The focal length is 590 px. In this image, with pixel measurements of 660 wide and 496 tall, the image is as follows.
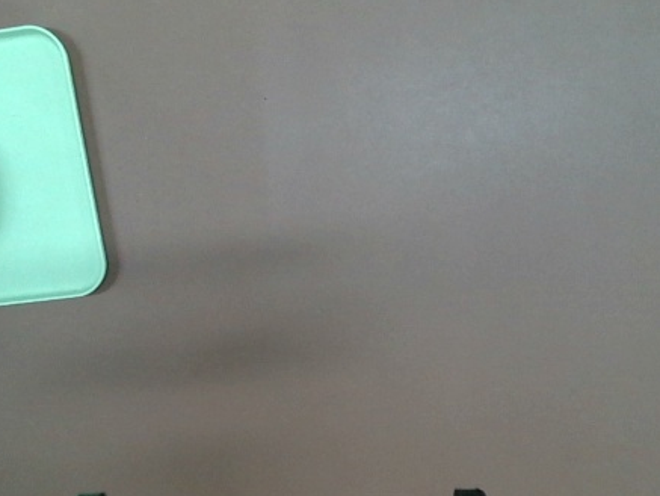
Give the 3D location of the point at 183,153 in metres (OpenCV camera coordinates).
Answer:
(-0.144, -0.092, 0.580)

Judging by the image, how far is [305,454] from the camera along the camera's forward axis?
0.62 m

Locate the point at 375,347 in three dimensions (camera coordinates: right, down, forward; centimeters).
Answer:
(4.6, 10.2, 59.8)

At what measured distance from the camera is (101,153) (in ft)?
1.91

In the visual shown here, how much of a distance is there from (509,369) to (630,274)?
15.0 centimetres

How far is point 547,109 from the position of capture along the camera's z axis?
559 millimetres

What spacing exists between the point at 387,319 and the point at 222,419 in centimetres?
20.7

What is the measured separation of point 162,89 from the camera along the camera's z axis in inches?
22.55

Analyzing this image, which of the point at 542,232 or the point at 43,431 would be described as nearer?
the point at 542,232

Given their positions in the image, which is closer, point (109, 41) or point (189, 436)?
point (109, 41)

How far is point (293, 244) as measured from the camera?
0.59 m

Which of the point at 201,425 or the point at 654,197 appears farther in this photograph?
the point at 201,425

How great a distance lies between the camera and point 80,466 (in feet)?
2.07

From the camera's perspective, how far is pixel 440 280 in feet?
1.92

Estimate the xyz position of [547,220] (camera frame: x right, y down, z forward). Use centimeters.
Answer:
(21.1, -2.7, 57.3)

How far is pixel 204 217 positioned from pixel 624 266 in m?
0.42

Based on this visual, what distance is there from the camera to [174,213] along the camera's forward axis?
1.931 feet

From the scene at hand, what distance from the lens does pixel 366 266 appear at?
58.7cm

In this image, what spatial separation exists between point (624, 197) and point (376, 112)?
25.1cm

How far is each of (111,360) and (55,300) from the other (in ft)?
0.28

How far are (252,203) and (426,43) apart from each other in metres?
0.22
